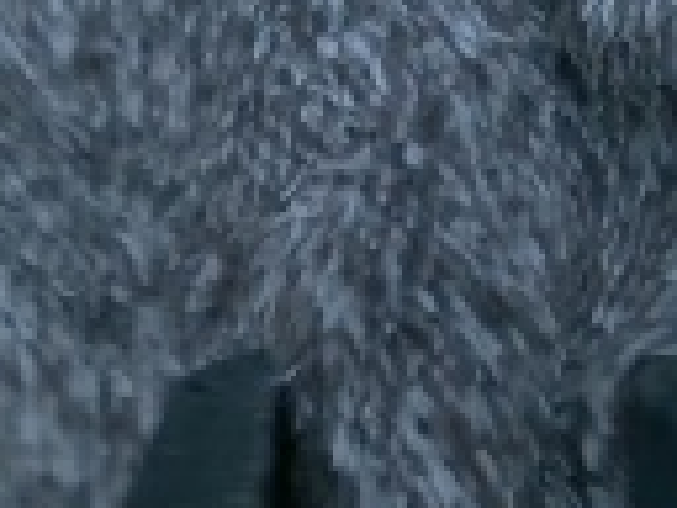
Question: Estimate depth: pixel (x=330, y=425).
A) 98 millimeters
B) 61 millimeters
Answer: A

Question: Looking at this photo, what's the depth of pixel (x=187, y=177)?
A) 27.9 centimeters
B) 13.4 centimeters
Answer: B

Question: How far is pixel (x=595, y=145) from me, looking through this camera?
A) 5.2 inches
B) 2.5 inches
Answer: A

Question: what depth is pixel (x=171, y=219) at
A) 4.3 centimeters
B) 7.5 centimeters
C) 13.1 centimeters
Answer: C

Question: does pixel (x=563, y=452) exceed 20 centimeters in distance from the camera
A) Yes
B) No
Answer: B

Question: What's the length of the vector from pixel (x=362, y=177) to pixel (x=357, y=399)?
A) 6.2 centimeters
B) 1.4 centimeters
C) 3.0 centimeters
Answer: C

